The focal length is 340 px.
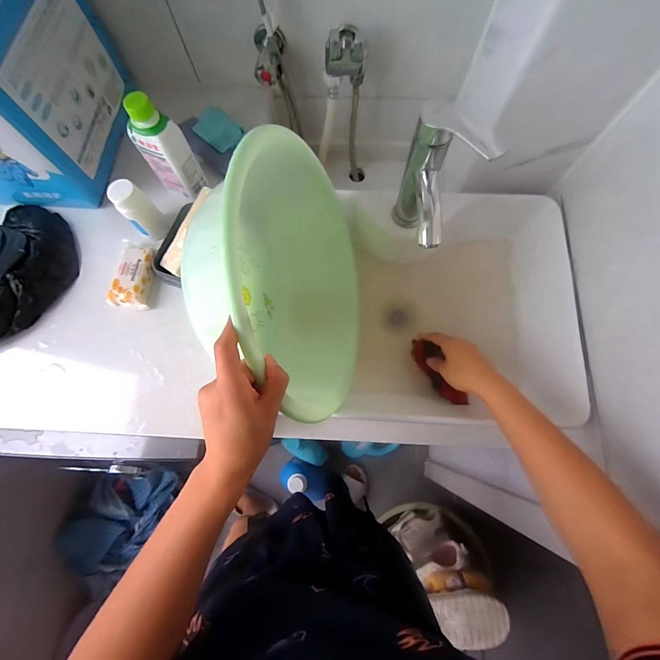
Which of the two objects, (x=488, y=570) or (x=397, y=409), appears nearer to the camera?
(x=397, y=409)

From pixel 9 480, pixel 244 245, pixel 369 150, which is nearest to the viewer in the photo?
pixel 244 245

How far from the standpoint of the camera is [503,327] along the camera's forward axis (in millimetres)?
563

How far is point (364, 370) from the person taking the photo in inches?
24.33

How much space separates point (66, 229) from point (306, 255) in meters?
0.362

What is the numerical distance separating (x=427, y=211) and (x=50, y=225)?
541 millimetres

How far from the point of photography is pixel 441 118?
36.0 centimetres

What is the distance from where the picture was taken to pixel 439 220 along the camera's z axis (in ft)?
1.333

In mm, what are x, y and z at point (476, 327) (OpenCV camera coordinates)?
(249, -4, 574)

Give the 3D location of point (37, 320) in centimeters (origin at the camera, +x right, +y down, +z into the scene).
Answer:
(-41.8, -1.3, 48.4)

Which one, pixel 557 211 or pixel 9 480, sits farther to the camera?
pixel 9 480

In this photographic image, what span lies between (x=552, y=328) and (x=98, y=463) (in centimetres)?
72.8

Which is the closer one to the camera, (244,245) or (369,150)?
(244,245)

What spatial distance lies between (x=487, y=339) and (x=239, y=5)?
680mm

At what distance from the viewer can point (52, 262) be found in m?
0.488

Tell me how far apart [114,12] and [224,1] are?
16.3 cm

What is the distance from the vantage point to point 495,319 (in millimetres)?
566

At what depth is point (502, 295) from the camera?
0.563 meters

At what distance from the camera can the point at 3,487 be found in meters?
0.849

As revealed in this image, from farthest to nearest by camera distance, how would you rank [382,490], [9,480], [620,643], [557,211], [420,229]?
[382,490]
[9,480]
[557,211]
[420,229]
[620,643]

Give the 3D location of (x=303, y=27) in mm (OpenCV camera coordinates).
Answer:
(-41, -470, 527)

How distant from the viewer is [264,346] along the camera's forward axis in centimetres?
53.8

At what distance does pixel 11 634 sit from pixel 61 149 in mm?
1213
